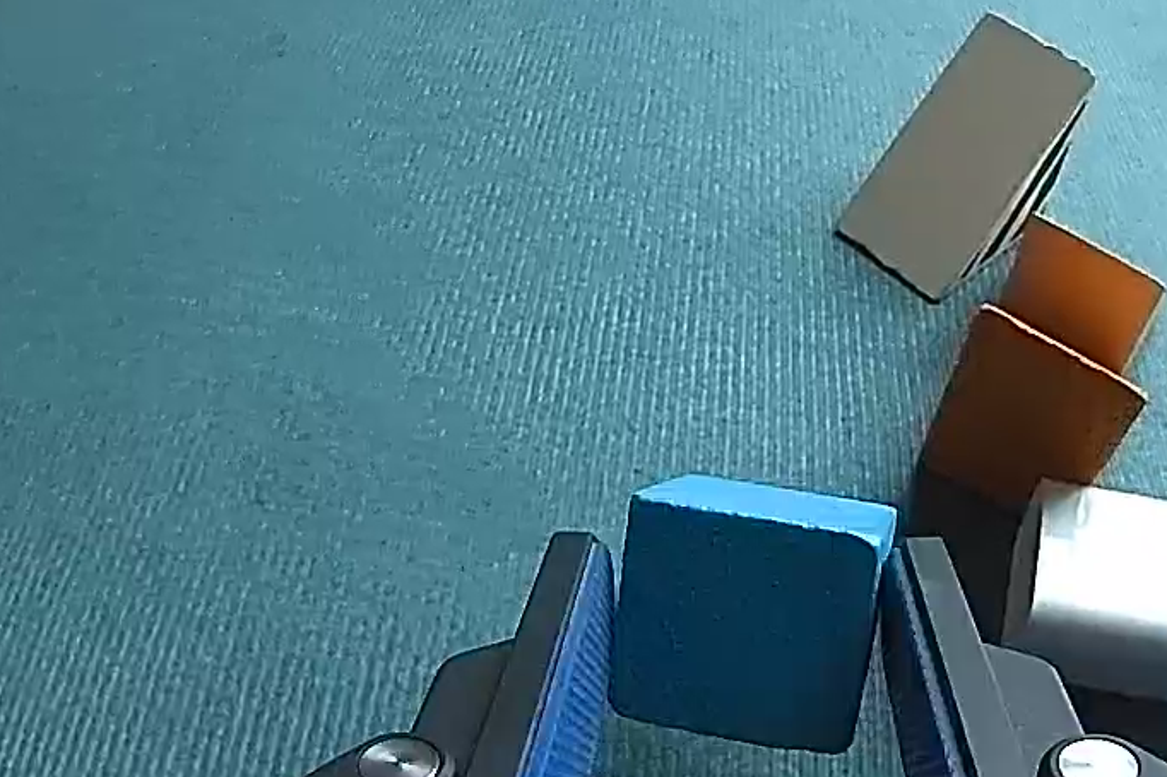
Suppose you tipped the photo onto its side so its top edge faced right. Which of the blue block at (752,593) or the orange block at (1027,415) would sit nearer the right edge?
The orange block.

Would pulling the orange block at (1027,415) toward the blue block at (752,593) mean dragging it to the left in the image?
Yes.

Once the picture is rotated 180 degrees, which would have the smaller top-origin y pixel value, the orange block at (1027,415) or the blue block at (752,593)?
The blue block.

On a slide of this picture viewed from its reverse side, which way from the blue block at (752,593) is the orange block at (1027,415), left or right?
Left.

